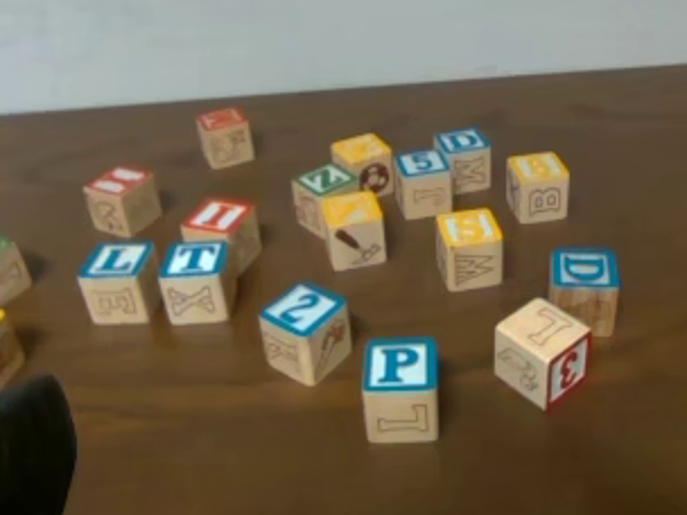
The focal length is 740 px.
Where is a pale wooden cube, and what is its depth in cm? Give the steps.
Pixel: (541, 337)
Edges: (500, 325), (581, 379)
Span in pixels = sqrt((581 - 500)^2 + (379 - 325)^2) = 97 px
Actual span ≈ 4.2 cm
Depth = focal length * actual span / span in pixels = 740 * 4.2 / 97 = 32.0 cm
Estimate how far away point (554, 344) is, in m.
0.306
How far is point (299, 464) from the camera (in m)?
0.295
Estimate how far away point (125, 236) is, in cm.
43.6
